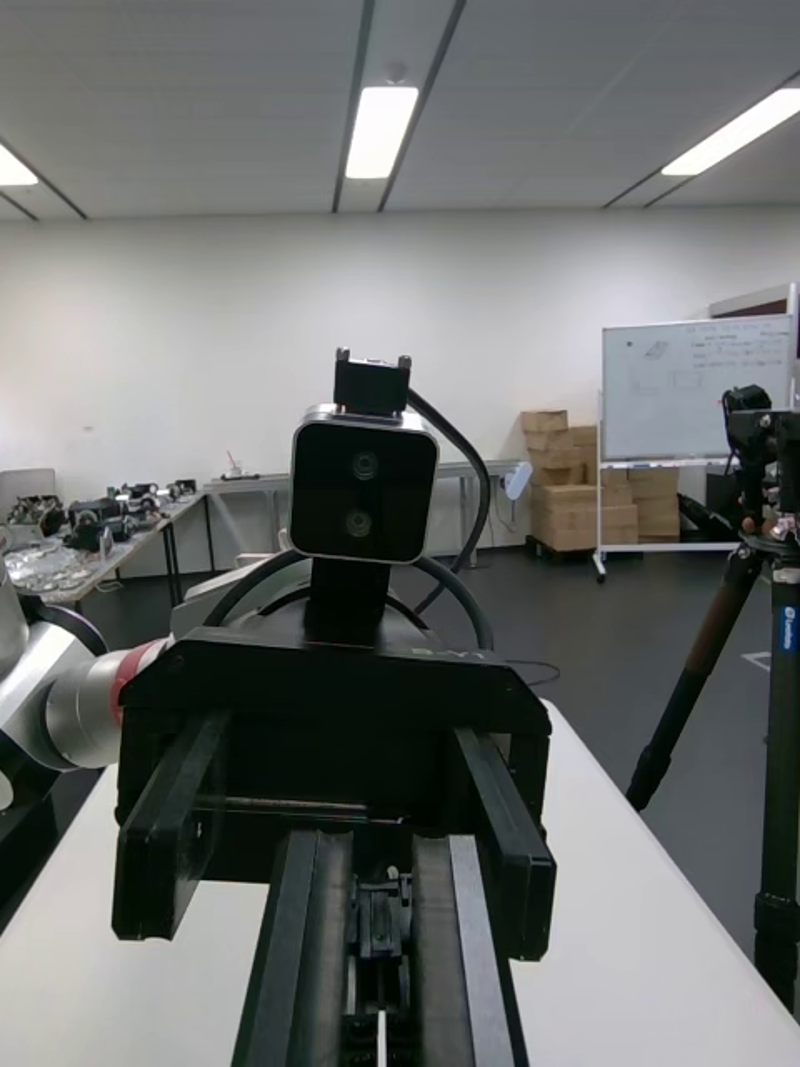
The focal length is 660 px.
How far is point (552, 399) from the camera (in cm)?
509.7
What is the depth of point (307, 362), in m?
4.867
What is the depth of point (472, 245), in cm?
492.0
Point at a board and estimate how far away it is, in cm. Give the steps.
Position in the image: (670, 390)
Endpoints: (696, 320), (699, 455)
Size in the image = √((699 − 696)² + (455 − 320)²) = 135 px
Real size ≈ 89.5 cm
Depth = focal length × real size / size in the image = 660 × 89.5 / 135 = 437.6 cm
